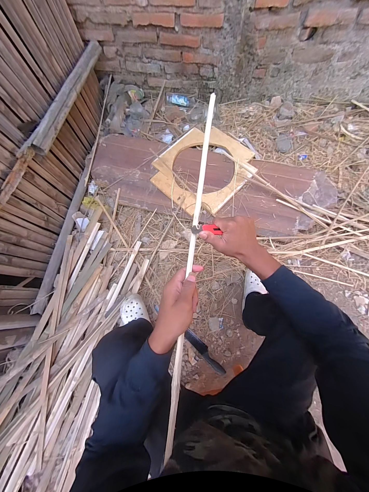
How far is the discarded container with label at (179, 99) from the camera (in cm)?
112.5
